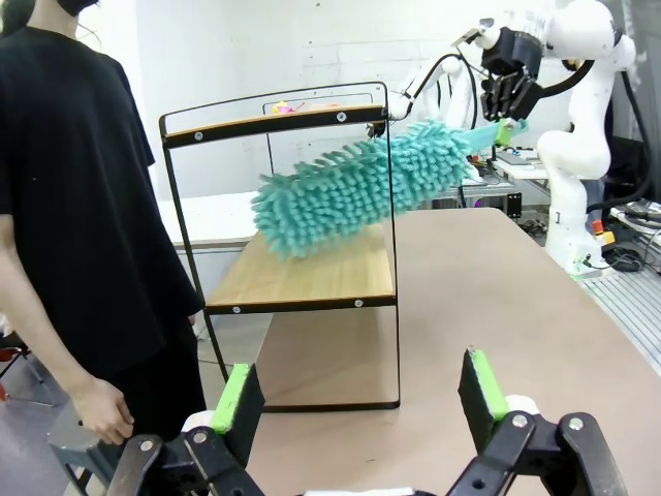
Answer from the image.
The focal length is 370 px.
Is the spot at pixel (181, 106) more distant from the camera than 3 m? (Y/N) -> N.
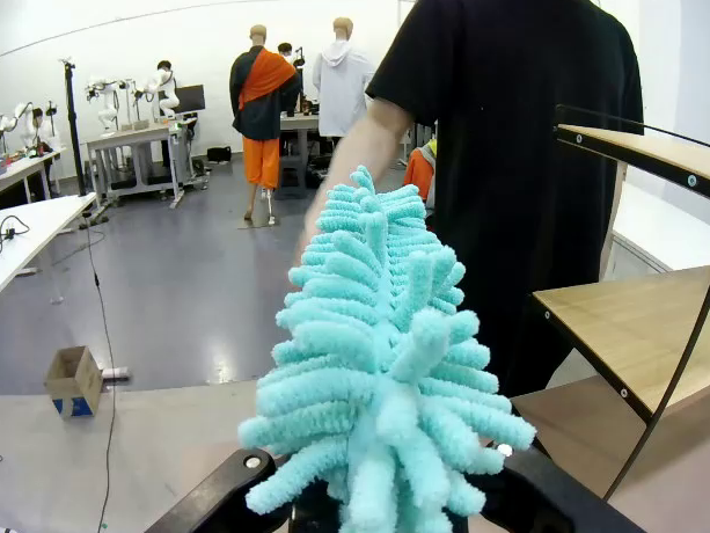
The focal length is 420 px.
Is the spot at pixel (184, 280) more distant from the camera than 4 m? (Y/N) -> N.
